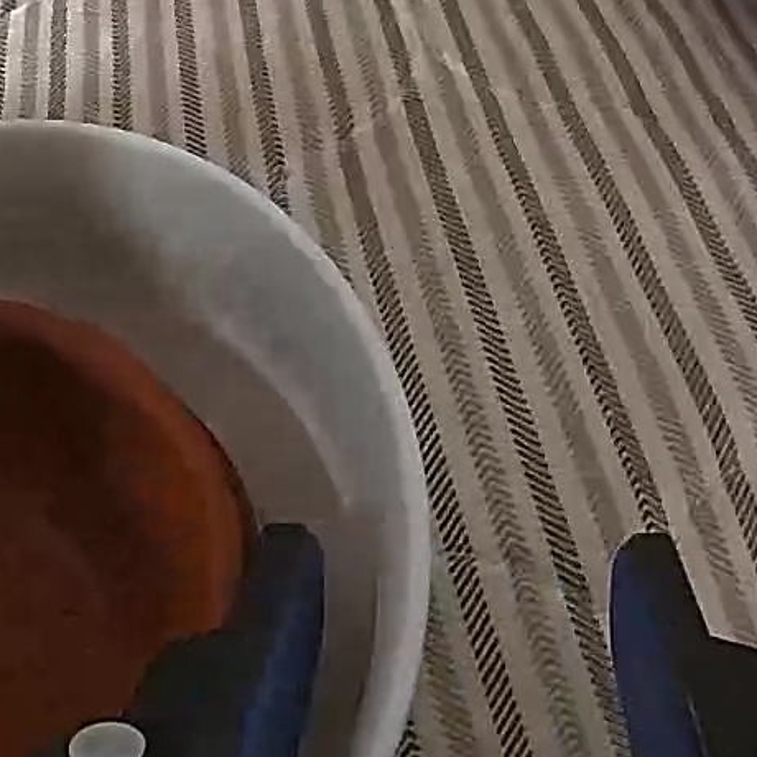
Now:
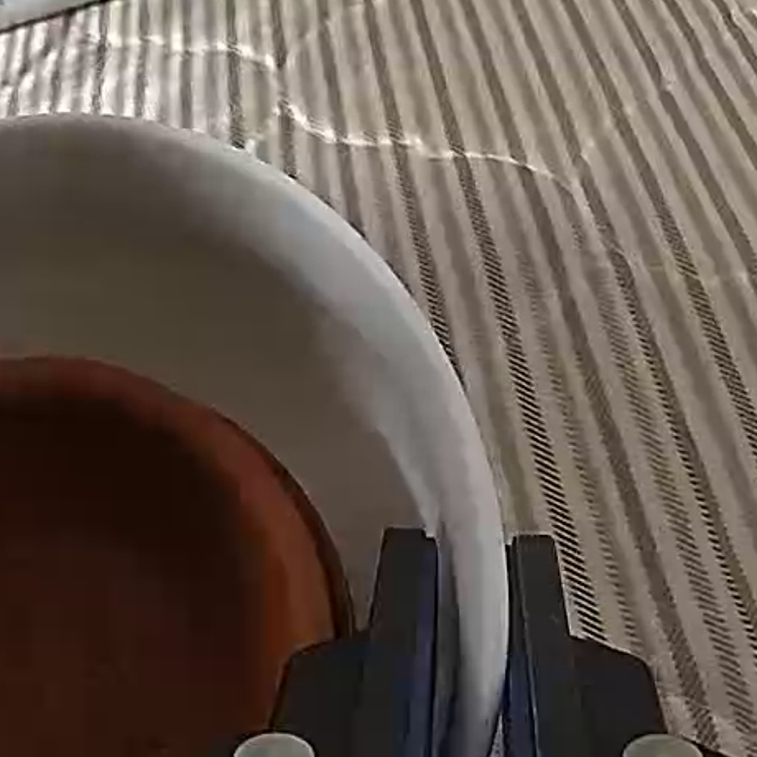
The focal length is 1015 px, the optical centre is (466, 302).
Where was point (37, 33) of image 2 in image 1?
out of view
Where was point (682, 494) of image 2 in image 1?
out of view
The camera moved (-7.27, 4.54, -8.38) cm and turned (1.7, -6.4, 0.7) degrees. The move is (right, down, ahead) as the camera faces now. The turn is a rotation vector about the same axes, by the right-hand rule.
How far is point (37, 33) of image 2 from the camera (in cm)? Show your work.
Same point in image 1: out of view, so can't triangulate
Depth by eye ~ 33.9 cm
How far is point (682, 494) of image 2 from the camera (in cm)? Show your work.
Same point in image 1: out of view, so can't triangulate
Depth by eye ~ 21.4 cm
